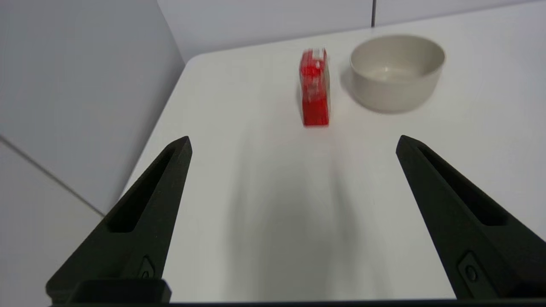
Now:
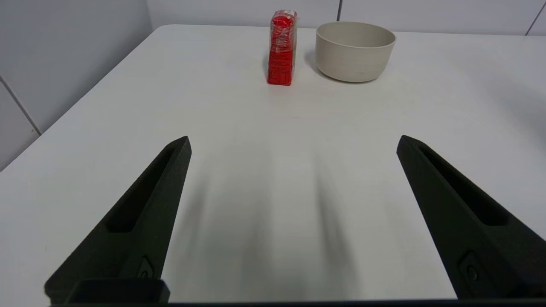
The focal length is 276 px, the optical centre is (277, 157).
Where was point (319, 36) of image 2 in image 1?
[353, 70]
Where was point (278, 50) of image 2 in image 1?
[311, 99]
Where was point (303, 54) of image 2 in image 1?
[339, 74]
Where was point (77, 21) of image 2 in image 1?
[119, 96]
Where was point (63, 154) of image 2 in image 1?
hidden
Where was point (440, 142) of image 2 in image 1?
[505, 193]
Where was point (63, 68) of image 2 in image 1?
[116, 147]
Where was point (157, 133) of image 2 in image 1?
[206, 208]
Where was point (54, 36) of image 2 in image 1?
[103, 124]
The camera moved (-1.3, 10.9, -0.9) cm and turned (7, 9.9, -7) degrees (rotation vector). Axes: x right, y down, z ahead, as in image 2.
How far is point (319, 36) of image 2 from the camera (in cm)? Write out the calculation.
In image 1: (353, 70)
Lens distortion: small
Corrected for the turn = (353, 70) rotated by (-7, -9.9, 7) degrees = (310, 114)
Shift in y = 114 − 36 = 78 px
Pixels from centre = 114 − 157 = -43 px
Depth = (focal length × move down − pixels from centre × move ahead) / shift = (276 × 10.9 − (-43) × (-0.9)) / 78 = (3008.4 − 38.7) / 78 = 2969.7 / 78 = 38.1 cm
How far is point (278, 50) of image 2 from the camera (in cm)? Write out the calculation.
In image 1: (311, 99)
Lens distortion: small
Corrected for the turn = (311, 99) rotated by (-7, -9.9, 7) degrees = (268, 135)
Shift in y = 135 − 50 = 85 px
Pixels from centre = 135 − 157 = -22 px
Depth = (focal length × move down − pixels from centre × move ahead) / shift = (276 × 10.9 − (-22) × (-0.9)) / 85 = (3008.4 − 19.8) / 85 = 2988.6 / 85 = 35.2 cm
